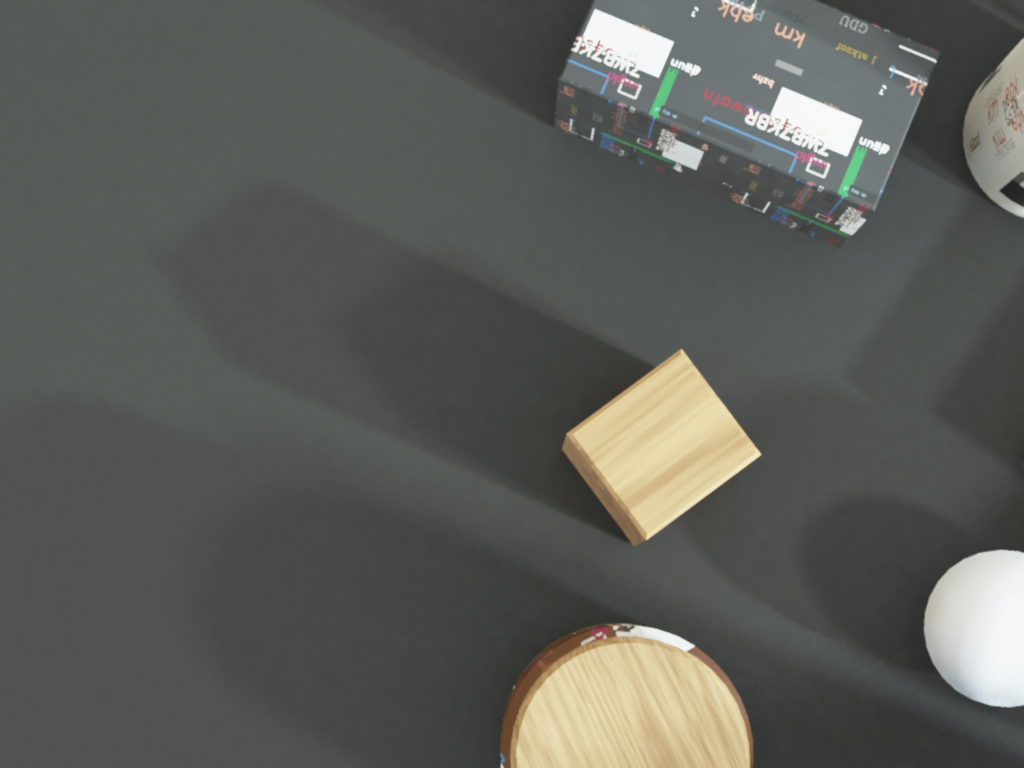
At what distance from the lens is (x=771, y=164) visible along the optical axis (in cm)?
69.2

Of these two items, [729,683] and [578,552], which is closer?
[729,683]

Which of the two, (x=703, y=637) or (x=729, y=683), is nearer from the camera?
(x=729, y=683)

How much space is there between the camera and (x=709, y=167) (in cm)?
72.7

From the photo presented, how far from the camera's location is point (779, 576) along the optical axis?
750 mm

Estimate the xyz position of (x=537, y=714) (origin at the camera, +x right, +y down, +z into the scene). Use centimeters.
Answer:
(0.8, 10.9, 65.0)

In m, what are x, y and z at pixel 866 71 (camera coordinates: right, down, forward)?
(0.125, -0.110, 0.696)

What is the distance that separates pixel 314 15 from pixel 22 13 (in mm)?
115

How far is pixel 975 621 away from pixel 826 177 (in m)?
0.165

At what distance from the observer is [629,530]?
0.719m

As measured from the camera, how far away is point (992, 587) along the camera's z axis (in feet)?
2.294

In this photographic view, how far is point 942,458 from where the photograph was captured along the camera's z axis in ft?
2.478

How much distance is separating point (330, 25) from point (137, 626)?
24.5cm

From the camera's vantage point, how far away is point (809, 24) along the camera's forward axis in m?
0.697

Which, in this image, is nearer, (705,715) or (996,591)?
(705,715)

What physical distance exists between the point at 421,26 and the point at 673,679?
28.2 centimetres

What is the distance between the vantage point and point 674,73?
0.696 meters

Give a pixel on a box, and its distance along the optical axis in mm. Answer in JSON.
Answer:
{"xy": [749, 102], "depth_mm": 694}
